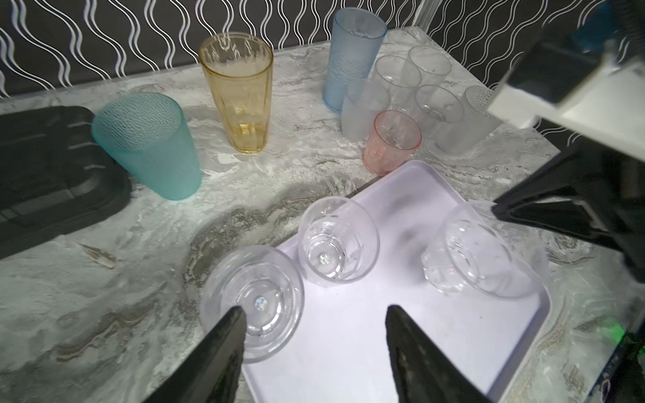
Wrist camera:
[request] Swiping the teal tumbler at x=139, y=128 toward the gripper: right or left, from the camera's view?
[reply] Right.
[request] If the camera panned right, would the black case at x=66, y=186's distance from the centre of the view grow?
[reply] Yes.
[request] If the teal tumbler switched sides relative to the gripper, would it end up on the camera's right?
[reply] Yes.
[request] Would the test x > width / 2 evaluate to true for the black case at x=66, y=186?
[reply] No.
